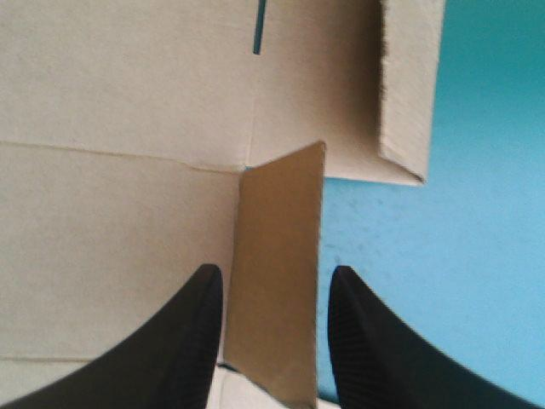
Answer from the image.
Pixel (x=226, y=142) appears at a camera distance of 8 inches.
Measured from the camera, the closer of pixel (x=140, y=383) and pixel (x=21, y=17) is pixel (x=140, y=383).
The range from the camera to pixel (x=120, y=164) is 8 inches.
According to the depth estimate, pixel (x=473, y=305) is 10 inches from the camera.
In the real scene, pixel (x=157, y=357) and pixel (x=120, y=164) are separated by 6 inches, point to point.
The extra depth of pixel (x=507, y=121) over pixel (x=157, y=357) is 7 inches.
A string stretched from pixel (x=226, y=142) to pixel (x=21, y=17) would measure 4 inches.
